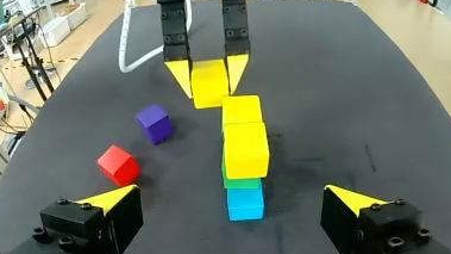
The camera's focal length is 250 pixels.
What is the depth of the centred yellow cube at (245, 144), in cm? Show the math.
Real size ≈ 3.9 cm
Edge pixels: (244, 124), (248, 178)
Apparent size = √((248 − 244)² + (178 − 124)²) = 54 px
Depth = focal length × real size / apparent size = 250 × 3.9 / 54 = 18.1 cm
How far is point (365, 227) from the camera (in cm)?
6.4
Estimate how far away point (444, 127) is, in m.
0.28
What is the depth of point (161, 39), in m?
0.48
